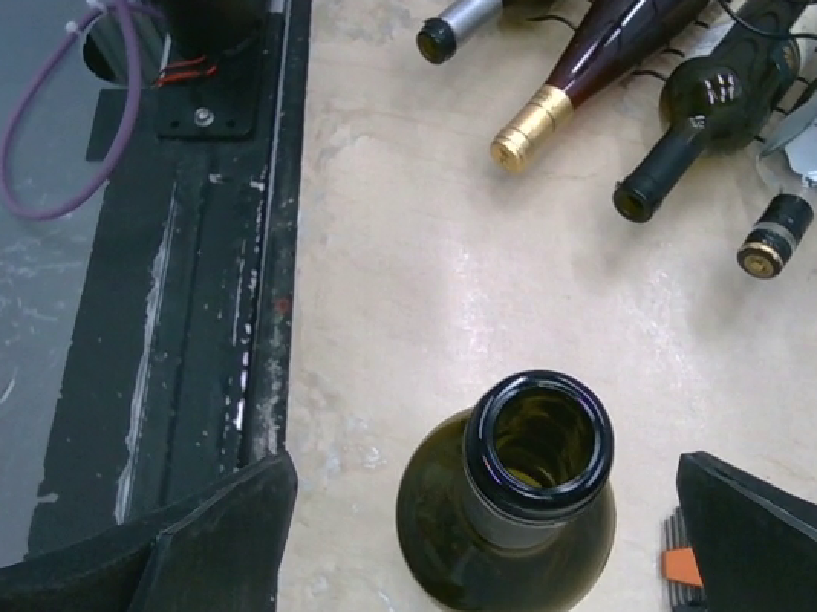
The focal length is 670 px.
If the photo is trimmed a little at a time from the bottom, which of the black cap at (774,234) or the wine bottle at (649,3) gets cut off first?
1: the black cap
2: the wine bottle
1

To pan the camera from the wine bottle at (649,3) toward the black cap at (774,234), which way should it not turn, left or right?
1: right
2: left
2

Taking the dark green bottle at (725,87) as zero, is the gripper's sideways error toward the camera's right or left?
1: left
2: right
1

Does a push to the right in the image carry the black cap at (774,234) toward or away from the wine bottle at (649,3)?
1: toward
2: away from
2

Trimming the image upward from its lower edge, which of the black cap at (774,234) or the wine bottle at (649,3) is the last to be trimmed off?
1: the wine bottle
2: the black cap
1

